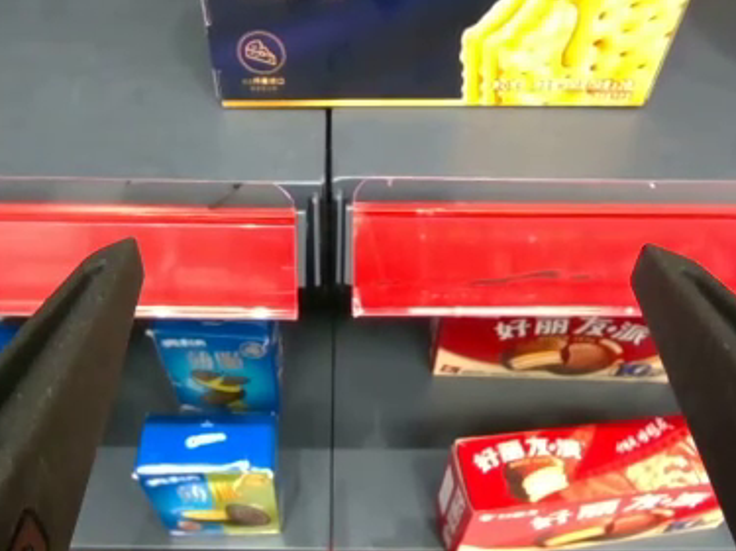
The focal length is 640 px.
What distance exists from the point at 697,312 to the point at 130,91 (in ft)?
0.719

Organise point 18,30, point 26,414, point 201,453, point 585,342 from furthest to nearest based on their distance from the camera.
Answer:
point 585,342
point 201,453
point 18,30
point 26,414

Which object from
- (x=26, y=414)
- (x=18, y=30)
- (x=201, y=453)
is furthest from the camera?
(x=201, y=453)

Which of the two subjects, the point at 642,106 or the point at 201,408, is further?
the point at 201,408

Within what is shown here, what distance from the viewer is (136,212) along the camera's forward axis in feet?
0.696

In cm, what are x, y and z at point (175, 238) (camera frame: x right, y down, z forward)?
(-6.5, -1.3, 21.4)

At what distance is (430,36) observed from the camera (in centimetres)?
21.9

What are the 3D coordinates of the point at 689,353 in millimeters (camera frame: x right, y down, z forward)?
(51, 13, 104)

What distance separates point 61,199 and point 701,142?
22.5 centimetres

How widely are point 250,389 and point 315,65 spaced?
0.291m

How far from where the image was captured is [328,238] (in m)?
0.220

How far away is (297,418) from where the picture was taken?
1.799 ft

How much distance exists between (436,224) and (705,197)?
92 mm

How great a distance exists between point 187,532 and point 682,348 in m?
0.465

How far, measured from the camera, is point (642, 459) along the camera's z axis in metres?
0.448

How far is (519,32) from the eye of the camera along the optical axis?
0.716 feet

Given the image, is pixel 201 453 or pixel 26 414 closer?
pixel 26 414

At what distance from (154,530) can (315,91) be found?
1.317 ft

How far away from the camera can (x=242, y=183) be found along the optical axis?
21.5 cm

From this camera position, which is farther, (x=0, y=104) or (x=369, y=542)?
(x=369, y=542)

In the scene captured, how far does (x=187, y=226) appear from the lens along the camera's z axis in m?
0.212

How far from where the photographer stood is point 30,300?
22.3 cm

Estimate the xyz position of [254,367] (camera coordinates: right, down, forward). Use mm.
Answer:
(-80, 65, 446)
